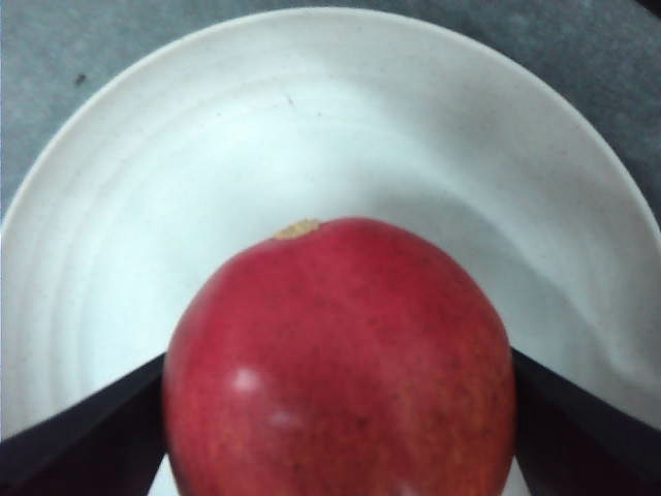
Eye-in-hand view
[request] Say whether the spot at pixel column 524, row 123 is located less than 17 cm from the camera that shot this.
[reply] yes
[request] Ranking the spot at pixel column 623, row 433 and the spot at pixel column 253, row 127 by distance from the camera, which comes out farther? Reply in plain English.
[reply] Checking the spot at pixel column 623, row 433 against the spot at pixel column 253, row 127, the farther from the camera turns out to be the spot at pixel column 253, row 127.
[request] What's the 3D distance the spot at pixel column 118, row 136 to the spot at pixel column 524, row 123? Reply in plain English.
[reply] Straight-line distance, the spot at pixel column 118, row 136 to the spot at pixel column 524, row 123: 11.9 cm.
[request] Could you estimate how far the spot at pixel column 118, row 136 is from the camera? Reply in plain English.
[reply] The spot at pixel column 118, row 136 is at a depth of 14.3 cm.
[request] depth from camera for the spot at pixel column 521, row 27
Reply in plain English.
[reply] The camera is separated from the spot at pixel column 521, row 27 by 14.6 cm.
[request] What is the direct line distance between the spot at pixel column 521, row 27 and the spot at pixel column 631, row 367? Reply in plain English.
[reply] Going straight from the spot at pixel column 521, row 27 to the spot at pixel column 631, row 367 covers 10.7 cm.
